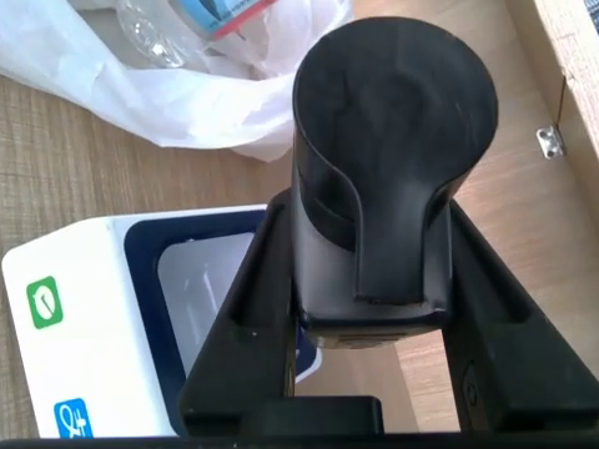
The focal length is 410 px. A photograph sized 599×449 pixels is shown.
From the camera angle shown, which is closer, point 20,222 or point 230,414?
point 230,414

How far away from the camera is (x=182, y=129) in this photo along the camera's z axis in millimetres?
215

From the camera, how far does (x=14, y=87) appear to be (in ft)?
0.659

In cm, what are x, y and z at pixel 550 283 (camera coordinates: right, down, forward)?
(24.5, 5.8, 37.9)

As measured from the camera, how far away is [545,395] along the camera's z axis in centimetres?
6.6

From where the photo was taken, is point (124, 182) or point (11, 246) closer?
point (11, 246)

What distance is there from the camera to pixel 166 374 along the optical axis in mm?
149

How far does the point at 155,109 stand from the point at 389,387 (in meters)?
0.363

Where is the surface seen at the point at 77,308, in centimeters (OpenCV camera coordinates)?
(-8.0, 3.0, 15.1)

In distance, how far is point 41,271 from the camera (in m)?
0.158

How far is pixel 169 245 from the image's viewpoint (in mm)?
170

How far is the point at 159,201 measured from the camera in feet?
0.814

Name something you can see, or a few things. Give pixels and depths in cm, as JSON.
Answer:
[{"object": "bag", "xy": [187, 86], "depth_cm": 23.1}, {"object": "box", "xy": [101, 311], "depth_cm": 14.7}]

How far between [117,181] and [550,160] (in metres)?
0.377

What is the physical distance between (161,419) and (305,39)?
0.924 feet

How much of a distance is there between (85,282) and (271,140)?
0.159 m

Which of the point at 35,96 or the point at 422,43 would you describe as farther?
the point at 35,96

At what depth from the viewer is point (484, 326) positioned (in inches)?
3.07
